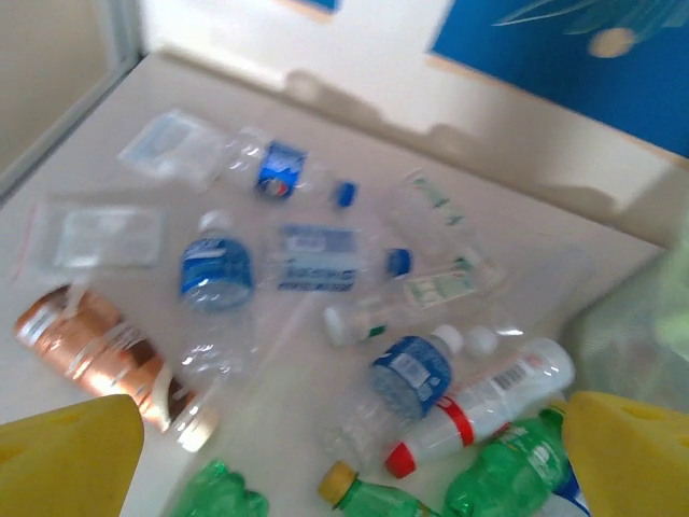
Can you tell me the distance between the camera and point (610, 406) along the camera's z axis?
8.1cm

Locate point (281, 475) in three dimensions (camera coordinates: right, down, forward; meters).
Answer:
(-0.052, 0.179, 0.346)

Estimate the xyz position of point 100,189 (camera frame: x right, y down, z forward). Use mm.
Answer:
(-258, -73, 444)

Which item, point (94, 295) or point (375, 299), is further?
point (375, 299)

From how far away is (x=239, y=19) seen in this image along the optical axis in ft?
1.81

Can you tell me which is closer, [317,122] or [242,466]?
[242,466]

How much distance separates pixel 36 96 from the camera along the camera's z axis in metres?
0.48

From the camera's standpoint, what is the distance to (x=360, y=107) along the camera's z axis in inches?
24.22

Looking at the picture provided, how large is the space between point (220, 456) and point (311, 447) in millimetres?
76

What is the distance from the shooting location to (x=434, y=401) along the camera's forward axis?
0.37m

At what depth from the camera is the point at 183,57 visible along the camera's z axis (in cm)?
61.1

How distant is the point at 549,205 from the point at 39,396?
0.66 meters

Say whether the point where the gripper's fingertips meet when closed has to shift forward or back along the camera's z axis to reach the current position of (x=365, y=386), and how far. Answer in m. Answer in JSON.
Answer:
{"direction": "forward", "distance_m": 0.284}

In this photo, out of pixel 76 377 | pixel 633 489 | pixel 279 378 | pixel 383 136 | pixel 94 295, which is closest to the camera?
pixel 633 489

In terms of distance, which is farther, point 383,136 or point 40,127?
point 383,136

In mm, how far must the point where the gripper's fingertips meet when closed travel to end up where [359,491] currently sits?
268

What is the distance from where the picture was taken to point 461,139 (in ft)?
2.04

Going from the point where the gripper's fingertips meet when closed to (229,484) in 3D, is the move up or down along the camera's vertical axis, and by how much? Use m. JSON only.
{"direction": "down", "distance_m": 0.121}

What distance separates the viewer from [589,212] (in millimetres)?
671

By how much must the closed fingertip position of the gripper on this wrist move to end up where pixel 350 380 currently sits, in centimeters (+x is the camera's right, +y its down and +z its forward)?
(0.3, 8.2, 30.8)

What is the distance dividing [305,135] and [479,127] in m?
0.25

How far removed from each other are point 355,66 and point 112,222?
1.195 ft

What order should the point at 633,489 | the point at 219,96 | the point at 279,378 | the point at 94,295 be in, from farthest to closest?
the point at 219,96, the point at 279,378, the point at 94,295, the point at 633,489

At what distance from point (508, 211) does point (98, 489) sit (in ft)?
1.99

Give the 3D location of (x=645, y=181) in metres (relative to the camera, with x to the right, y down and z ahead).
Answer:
(0.435, -0.111, 0.606)

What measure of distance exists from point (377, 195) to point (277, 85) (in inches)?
9.10

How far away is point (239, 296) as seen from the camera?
1.240ft
